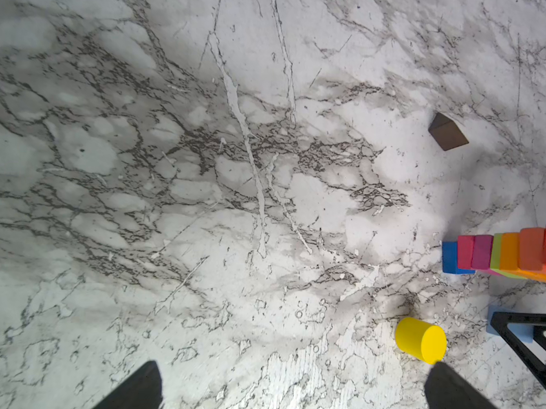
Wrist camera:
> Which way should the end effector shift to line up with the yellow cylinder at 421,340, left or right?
The yellow cylinder at 421,340? right.
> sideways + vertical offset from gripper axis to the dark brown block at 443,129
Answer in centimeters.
Go 15.1 centimeters to the right and 4.3 centimeters up.
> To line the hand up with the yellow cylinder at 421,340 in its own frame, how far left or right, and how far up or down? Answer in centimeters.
The alignment correction needed for the yellow cylinder at 421,340 in gripper coordinates is 10.7 centimeters to the right and 9.4 centimeters down.
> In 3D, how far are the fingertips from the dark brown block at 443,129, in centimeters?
It's 26.7 centimeters.
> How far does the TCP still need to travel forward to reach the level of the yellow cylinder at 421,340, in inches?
Roughly 3.8 inches ahead of the tips.
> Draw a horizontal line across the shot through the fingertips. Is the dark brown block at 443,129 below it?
No.
